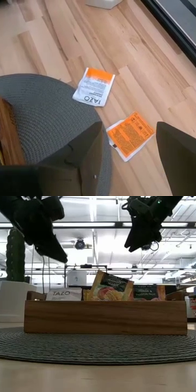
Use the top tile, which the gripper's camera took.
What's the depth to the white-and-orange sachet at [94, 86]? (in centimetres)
34.9 cm.
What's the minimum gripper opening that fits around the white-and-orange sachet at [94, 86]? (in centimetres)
6.4 cm.
